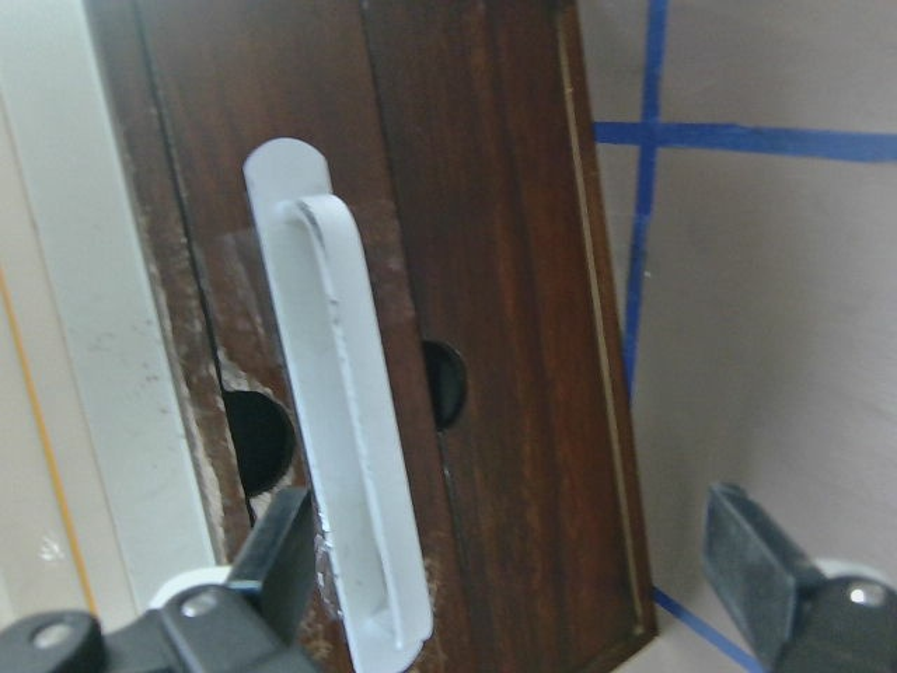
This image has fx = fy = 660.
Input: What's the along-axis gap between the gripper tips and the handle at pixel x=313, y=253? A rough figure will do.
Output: 0.07 m.
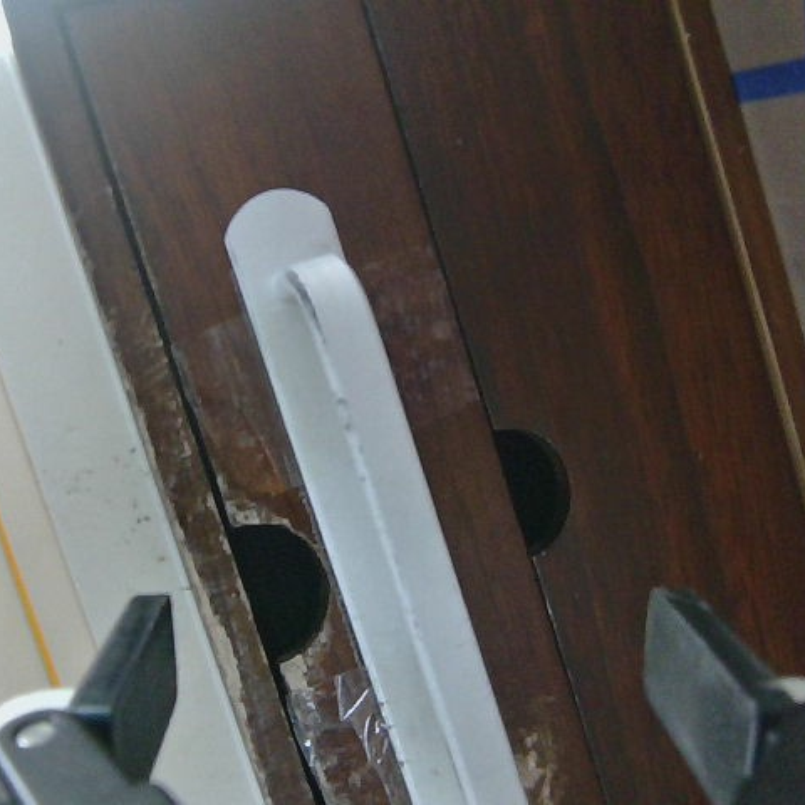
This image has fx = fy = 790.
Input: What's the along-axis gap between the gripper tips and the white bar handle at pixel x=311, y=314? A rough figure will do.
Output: 0.03 m.
